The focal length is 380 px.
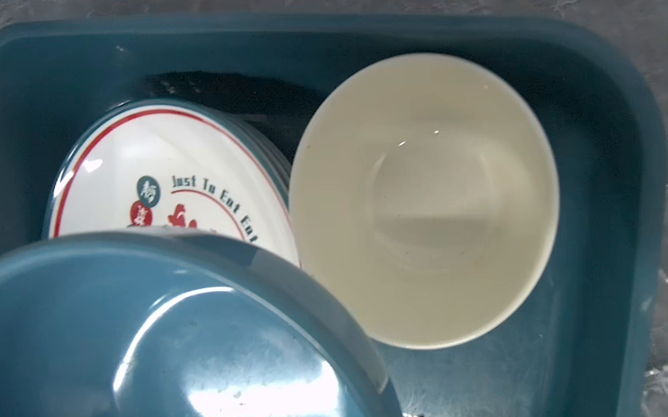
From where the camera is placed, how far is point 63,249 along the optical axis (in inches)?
3.48

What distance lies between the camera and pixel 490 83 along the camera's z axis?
0.464 ft

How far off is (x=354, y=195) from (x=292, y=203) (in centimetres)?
3.7

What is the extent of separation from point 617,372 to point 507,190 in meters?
0.08

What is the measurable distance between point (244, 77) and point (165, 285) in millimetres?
148

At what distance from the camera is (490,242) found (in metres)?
0.18

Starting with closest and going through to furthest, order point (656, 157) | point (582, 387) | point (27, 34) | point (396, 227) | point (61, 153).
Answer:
point (656, 157)
point (582, 387)
point (396, 227)
point (27, 34)
point (61, 153)

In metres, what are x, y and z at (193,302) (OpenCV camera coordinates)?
(-0.041, 0.027, 0.125)

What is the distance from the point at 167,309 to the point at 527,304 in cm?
16.7

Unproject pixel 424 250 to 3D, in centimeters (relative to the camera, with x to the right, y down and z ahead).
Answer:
(4.9, 2.1, 19.7)

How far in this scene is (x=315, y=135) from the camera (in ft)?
0.56

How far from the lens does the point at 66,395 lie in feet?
0.41

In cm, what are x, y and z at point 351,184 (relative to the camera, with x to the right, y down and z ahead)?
(1.0, -1.1, 19.7)

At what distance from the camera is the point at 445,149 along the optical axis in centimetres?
19.2

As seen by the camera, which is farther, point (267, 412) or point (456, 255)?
point (456, 255)

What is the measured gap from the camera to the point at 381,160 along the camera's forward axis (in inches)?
7.96

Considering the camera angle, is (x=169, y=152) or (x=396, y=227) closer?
(x=396, y=227)

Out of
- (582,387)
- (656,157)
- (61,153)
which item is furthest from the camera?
(61,153)

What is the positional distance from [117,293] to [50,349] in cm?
2.3

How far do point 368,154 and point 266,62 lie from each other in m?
0.07

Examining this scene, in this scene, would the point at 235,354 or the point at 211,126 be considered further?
the point at 211,126

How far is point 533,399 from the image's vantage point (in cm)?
18.8

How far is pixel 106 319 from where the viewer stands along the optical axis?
123 millimetres
